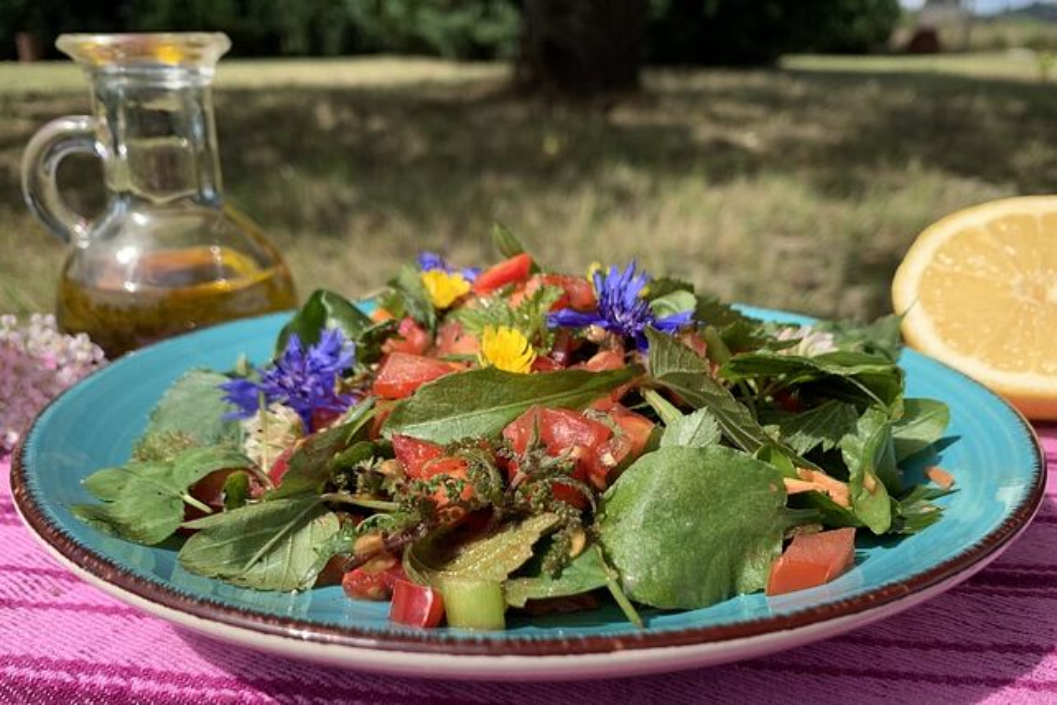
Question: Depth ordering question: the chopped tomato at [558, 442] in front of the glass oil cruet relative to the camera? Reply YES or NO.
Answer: YES

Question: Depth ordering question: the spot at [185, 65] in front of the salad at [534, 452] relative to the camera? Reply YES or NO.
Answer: NO

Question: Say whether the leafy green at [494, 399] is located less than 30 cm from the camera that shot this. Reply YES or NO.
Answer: NO

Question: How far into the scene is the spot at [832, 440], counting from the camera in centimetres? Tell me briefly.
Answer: It's 49.9 cm away.

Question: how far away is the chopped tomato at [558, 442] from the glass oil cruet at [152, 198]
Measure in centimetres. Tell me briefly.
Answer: I'd say 27.8 cm.

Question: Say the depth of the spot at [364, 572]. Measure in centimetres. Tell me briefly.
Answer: Maybe 43.7 cm.

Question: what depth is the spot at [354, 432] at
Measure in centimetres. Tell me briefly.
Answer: Estimated at 48.0 cm.

